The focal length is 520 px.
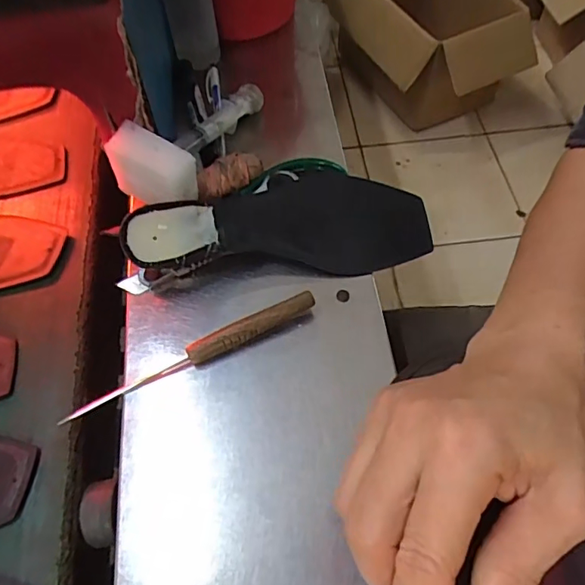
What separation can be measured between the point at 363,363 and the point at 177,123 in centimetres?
31.0

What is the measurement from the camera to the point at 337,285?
1.367ft

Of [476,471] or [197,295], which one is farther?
[197,295]

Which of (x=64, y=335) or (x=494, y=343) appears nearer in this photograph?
(x=494, y=343)

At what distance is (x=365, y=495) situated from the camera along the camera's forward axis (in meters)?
0.195

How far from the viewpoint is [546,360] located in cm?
21.7

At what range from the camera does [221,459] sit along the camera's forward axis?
0.345 metres

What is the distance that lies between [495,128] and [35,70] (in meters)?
1.558

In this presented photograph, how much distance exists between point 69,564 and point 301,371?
19.5cm

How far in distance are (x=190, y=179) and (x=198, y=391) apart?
6.29 inches

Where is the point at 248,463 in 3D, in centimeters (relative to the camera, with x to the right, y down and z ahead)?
(-2.9, 11.4, 34.5)

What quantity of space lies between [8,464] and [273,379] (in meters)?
0.192

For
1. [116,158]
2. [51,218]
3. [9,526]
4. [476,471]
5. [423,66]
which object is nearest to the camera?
[476,471]

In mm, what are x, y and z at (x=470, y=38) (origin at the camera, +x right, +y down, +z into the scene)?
(495, -707, 1444)

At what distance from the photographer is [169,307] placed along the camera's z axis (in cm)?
40.8

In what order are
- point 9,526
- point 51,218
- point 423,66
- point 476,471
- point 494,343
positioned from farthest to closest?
point 423,66, point 51,218, point 9,526, point 494,343, point 476,471

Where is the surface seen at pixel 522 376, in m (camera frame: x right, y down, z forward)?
(0.091, 0.033, 0.206)

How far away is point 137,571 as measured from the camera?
312mm

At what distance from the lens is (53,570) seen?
329 mm

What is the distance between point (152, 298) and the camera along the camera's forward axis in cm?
41.2

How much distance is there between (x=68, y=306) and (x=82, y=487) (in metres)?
0.148

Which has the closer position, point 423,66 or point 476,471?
point 476,471

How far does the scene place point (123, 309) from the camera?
1.368 ft
